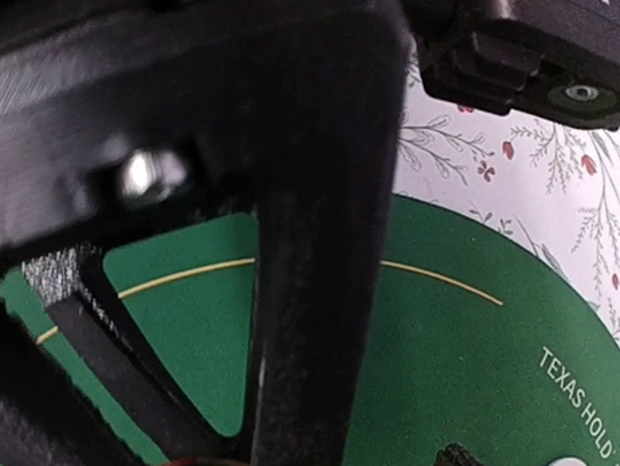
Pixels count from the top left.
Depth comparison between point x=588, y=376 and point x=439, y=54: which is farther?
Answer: Point x=588, y=376
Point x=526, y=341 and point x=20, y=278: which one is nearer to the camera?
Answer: Point x=20, y=278
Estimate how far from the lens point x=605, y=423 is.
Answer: Roughly 21 cm
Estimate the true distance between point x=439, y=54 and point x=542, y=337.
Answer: Roughly 20 cm
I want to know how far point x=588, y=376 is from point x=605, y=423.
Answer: Roughly 3 cm
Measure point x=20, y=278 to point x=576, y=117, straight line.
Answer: Roughly 20 cm
